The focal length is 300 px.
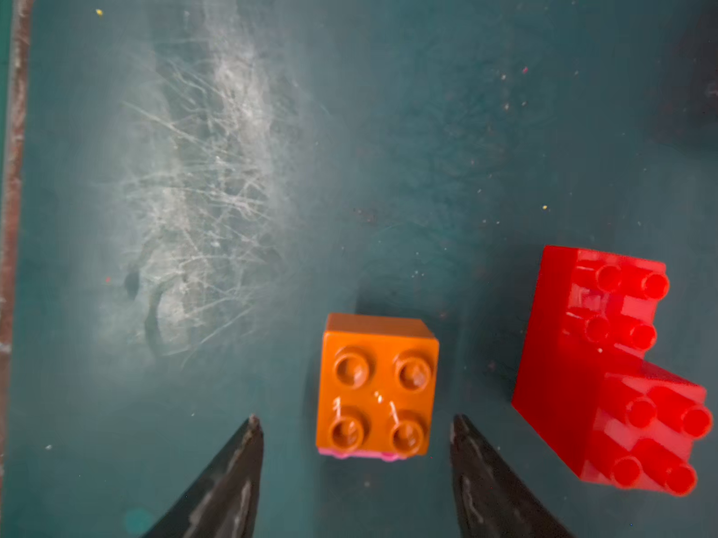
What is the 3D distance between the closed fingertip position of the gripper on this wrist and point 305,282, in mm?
53

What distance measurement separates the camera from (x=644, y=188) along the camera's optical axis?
12.5cm

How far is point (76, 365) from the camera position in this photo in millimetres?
115

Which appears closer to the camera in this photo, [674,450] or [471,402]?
[674,450]

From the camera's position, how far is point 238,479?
78mm

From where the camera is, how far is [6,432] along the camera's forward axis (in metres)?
0.116

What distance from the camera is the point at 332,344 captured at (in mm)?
82

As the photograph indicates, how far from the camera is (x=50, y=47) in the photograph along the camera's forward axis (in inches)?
4.06

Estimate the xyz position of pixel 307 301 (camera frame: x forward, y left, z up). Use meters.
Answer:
(0.119, 0.021, -0.012)

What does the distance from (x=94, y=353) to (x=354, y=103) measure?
13.6cm

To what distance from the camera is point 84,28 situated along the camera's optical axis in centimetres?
10.3

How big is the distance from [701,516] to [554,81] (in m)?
0.190

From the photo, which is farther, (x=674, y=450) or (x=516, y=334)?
(x=516, y=334)

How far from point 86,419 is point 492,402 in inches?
6.52

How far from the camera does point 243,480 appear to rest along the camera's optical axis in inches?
3.24

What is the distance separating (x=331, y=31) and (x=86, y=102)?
0.307 feet

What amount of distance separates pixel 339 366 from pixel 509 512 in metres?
0.047

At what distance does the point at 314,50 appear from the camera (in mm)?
110

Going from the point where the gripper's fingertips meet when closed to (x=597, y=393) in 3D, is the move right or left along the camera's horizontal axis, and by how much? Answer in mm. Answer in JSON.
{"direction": "right", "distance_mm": 72}

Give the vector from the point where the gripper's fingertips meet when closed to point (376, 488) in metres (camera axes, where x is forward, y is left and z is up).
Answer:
(0.033, -0.010, -0.037)

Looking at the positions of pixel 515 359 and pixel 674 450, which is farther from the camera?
pixel 515 359

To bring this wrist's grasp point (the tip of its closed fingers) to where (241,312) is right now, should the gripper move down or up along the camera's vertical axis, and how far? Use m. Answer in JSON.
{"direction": "up", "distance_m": 0.033}

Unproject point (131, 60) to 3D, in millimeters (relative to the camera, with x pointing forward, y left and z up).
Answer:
(106, 83, 71)

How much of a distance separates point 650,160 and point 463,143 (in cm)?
7.6

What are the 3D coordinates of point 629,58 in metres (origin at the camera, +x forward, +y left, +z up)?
(0.119, -0.104, 0.076)
